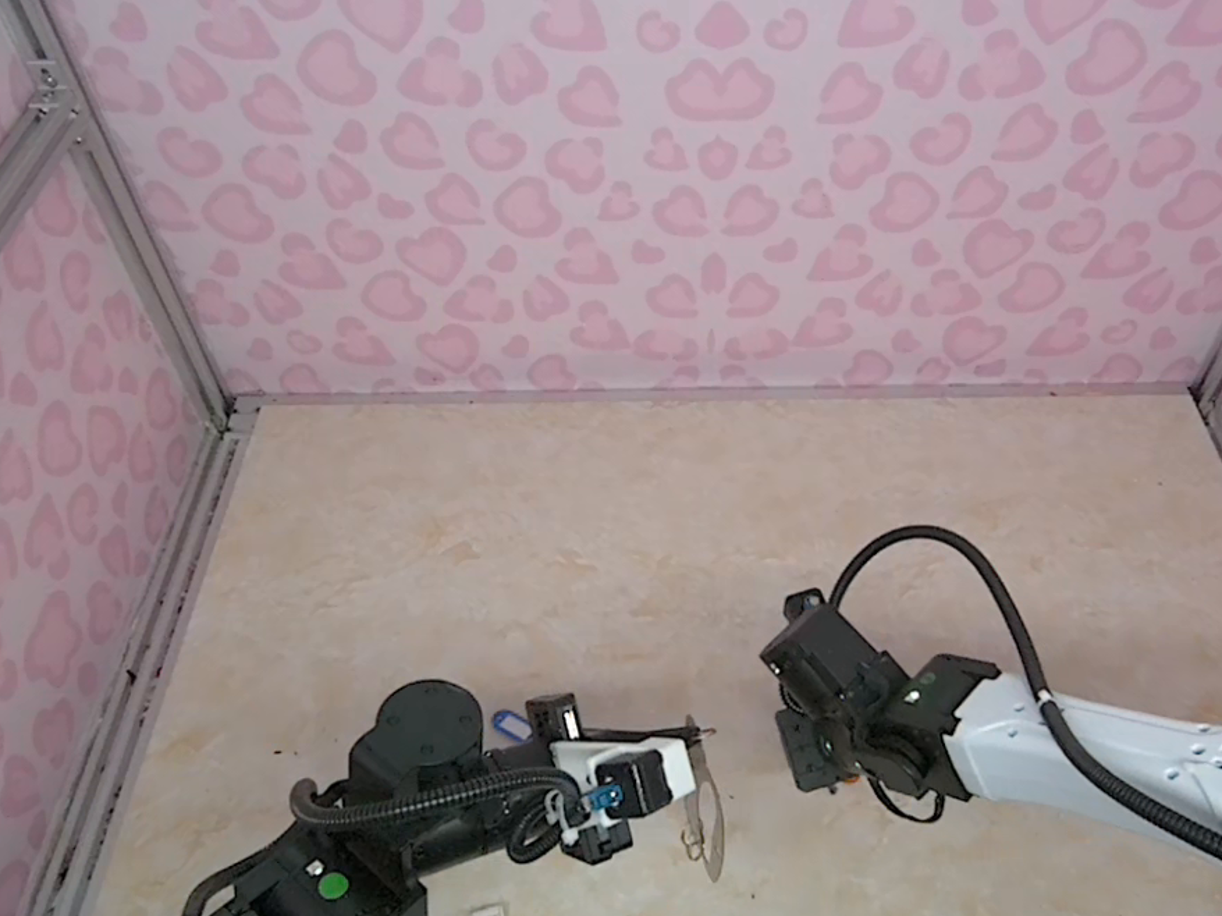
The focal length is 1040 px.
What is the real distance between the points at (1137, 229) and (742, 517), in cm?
51.3
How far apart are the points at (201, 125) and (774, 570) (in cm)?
70.8
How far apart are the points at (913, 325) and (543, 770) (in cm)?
75.9
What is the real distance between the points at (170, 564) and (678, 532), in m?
0.555
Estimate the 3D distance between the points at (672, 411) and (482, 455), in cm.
22.6
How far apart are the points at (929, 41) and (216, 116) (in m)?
0.666
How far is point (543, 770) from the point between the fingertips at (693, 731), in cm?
11.7
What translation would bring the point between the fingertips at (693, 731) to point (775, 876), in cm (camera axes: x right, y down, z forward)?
7.5, 16.5, 18.2
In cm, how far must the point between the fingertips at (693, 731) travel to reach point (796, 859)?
26.5
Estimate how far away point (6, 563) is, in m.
0.901
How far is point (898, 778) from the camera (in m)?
0.647
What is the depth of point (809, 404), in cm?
122.3
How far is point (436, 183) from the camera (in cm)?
104.4
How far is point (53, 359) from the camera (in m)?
0.965
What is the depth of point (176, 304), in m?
1.131
